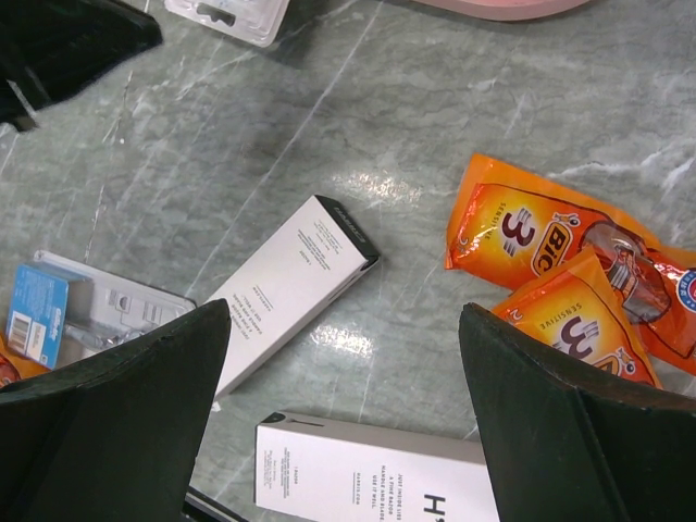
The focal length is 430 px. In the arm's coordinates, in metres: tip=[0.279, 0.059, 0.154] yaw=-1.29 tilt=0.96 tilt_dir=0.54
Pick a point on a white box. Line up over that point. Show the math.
White box: pixel (318, 255)
Spot straight below the gripper: (424, 293)
Error right in the image ≈ -0.061 m
Error up in the image ≈ 0.026 m
Image right, in the arm's axes = (cos(yaw), sin(yaw)) = (cos(-1.29), sin(-1.29)) = (0.277, -0.961)
Image up, in the arm's axes = (-sin(yaw), cos(yaw)) = (0.961, 0.277)
Move = error right × image right + error up × image up = -0.061 × (0.277, -0.961) + 0.026 × (0.961, 0.277) = (0.008, 0.066) m
Goal = tip + move = (0.279, 0.059) + (0.008, 0.066) = (0.287, 0.125) m
Length of the move = √(0.008² + 0.066²) = 0.066 m
Already lined up (within 0.02 m)? 0.066 ≥ 0.02, so no
